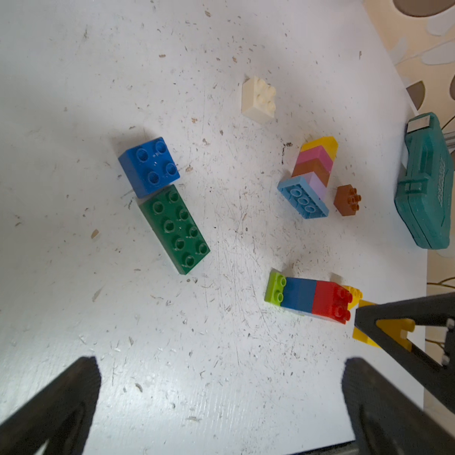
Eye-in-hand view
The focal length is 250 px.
Give me the width of the blue square brick at column 149, row 165, please. Use a full sentence.
In reality, the blue square brick at column 149, row 165 is 1.4in wide.
How far is the brown brick at column 347, row 201 to the blue square brick at column 149, row 165? Use a full sentence.
A straight line from the brown brick at column 347, row 201 to the blue square brick at column 149, row 165 would be 11.7in long.
I need the actual distance from the light blue brick at column 304, row 198 to the white brick at column 259, row 99, not the on-screen one. Use a full sentence.
Taking depth into account, the light blue brick at column 304, row 198 and the white brick at column 259, row 99 are 4.5in apart.
Before I do anything, I need to know how wide the white brick at column 259, row 99 is. Use a full sentence.
The span of the white brick at column 259, row 99 from edge to edge is 1.4in.
Estimate how far from the lens the long green brick at column 175, row 230 is. Use a full sentence.
The long green brick at column 175, row 230 is at a depth of 8.0in.
